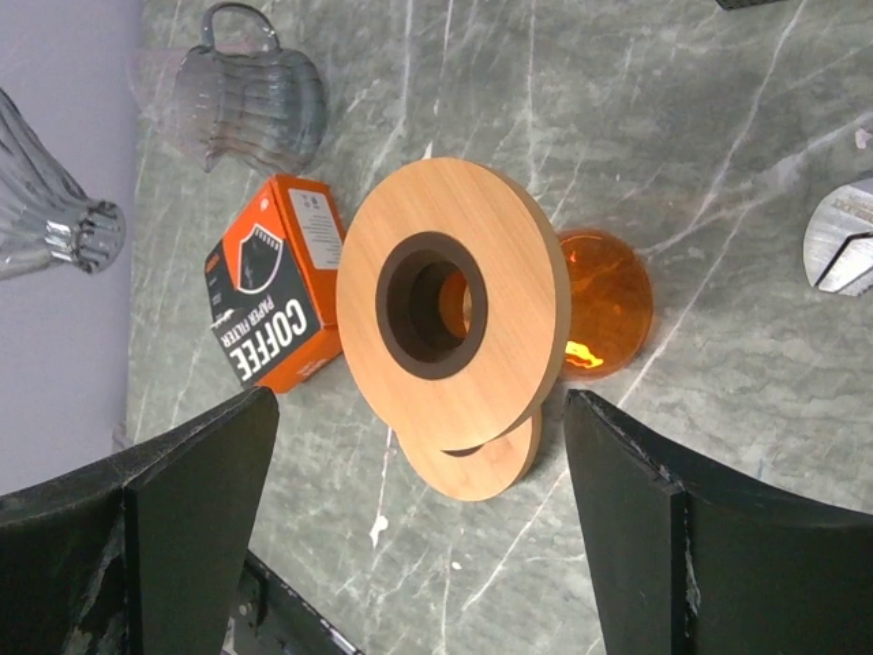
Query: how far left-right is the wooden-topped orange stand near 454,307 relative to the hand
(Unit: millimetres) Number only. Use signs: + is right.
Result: 11
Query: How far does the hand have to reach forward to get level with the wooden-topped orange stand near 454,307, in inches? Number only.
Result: 3.9
